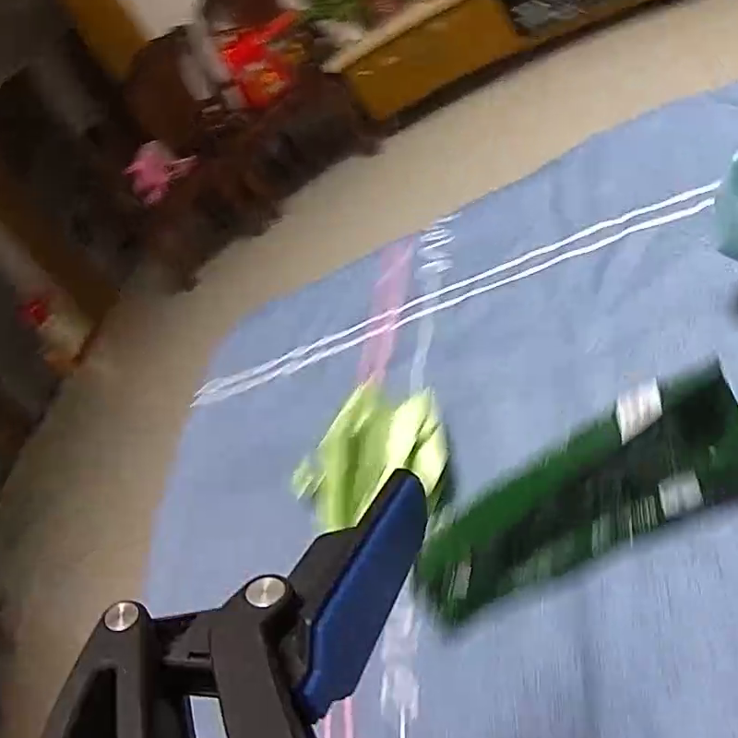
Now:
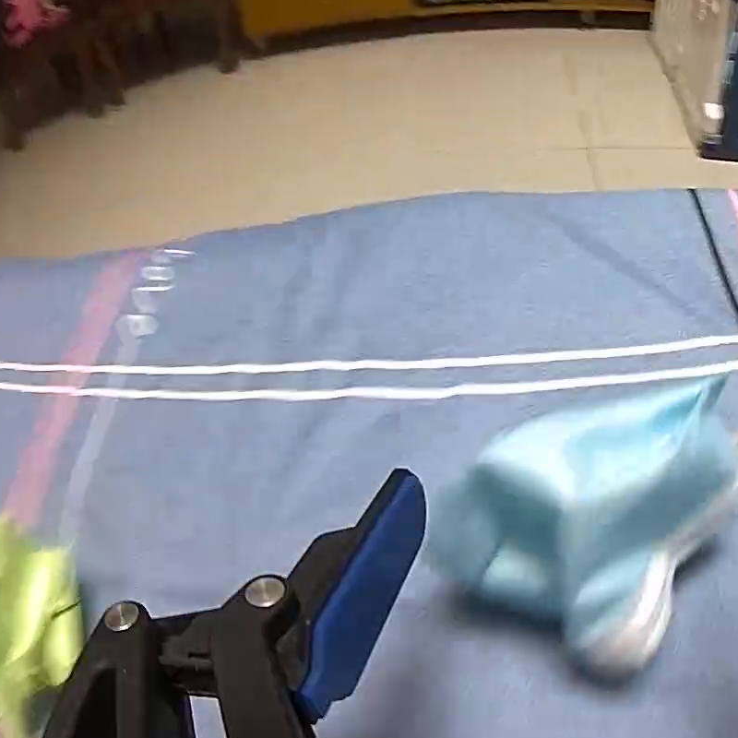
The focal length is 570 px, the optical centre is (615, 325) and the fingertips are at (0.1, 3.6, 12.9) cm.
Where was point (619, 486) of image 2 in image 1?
out of view
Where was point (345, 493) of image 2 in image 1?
[645, 283]
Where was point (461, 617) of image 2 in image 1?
out of view
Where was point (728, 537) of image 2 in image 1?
out of view
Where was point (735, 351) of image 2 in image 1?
out of view
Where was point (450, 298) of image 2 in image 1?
[674, 160]
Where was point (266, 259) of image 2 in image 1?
[526, 193]
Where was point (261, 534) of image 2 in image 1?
[590, 328]
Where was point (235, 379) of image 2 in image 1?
[535, 260]
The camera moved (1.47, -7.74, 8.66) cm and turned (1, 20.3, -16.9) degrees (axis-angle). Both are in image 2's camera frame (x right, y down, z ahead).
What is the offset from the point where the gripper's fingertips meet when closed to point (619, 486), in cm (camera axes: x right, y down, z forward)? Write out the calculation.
Match in image 1: out of view, so can't triangulate
Depth ≈ 10.8 cm
Right of the camera = (x - centre x) * depth / focal length = (619 - 615) * 10.8 / 570 = 0.1 cm
Down from the camera = (y - centre y) * depth / focal length = (486 - 325) * 10.8 / 570 = 3.1 cm
From the fingertips = (right, down, depth) - fingertips = (0.1, 3.1, 10.8) - (0.1, 3.6, 12.9) = (0.0, -0.5, -2.1) cm
Between the fingers? maybe
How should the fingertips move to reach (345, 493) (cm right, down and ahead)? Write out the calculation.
Match in image 1: (645, 283)
Lens distortion: too large to triangulate
Depth ≈ 16.1 cm
Right of the camera ≈ -8.6 cm
Down from the camera ≈ 5.3 cm
From the fingertips = (right, down, depth) - fingertips = (-8.6, 5.3, 16.1) - (0.1, 3.6, 12.9) = (-8.7, 1.7, 3.2) cm
Between the fingers? no
